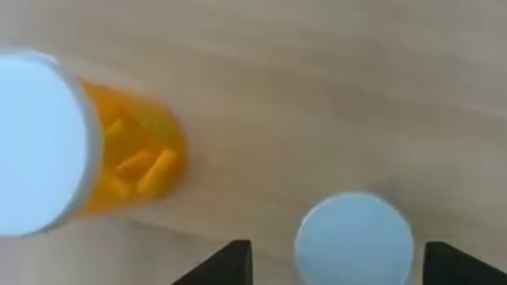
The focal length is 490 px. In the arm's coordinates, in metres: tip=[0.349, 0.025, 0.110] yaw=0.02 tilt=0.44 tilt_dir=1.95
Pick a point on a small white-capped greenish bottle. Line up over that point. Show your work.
Small white-capped greenish bottle: at (354, 251)
Spot straight below the gripper: (340, 261)
Error right in the picture: about 0.003 m
Error up in the picture: about 0.002 m
Picture right, in the arm's axes = (cos(yaw), sin(yaw)) = (cos(0.02), sin(0.02)) = (1.000, 0.020)
Picture up, in the arm's axes = (-sin(yaw), cos(yaw)) = (-0.020, 1.000)
Move = error right * picture right + error up * picture up = 0.003 * (1.000, 0.020) + 0.002 * (-0.020, 1.000) = (0.003, 0.002) m
Goal = tip + move = (0.349, 0.025) + (0.003, 0.002) = (0.352, 0.027) m
Length of the move = sqrt(0.003^2 + 0.002^2) = 0.004 m
Already lined up (within 0.02 m)? 0.004 < 0.02, so yes
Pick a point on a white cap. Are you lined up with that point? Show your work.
White cap: at (15, 141)
Spot straight below the gripper: (340, 261)
Error right in the picture: about -0.074 m
Error up in the picture: about 0.027 m
Picture right, in the arm's axes = (cos(yaw), sin(yaw)) = (cos(0.02), sin(0.02)) = (1.000, 0.020)
Picture up, in the arm's axes = (-sin(yaw), cos(yaw)) = (-0.020, 1.000)
Move = error right * picture right + error up * picture up = -0.074 * (1.000, 0.020) + 0.027 * (-0.020, 1.000) = (-0.075, 0.026) m
Goal = tip + move = (0.349, 0.025) + (-0.075, 0.026) = (0.274, 0.051) m
Length of the move = sqrt((-0.075)^2 + 0.026^2) = 0.079 m
Lined up (within 0.02 m)? 0.079 >= 0.02, so no
